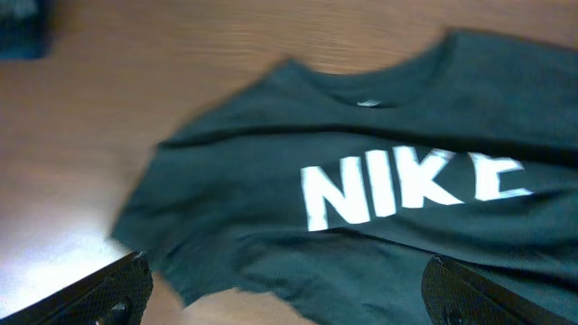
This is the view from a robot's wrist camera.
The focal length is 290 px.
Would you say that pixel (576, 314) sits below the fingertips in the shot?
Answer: Yes.
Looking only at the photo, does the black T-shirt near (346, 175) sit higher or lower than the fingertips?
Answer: Higher.
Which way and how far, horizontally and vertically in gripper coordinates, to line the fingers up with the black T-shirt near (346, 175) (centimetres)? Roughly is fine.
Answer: 7 centimetres to the right; 10 centimetres down.
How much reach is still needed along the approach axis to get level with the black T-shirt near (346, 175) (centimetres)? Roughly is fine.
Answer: 26 centimetres.
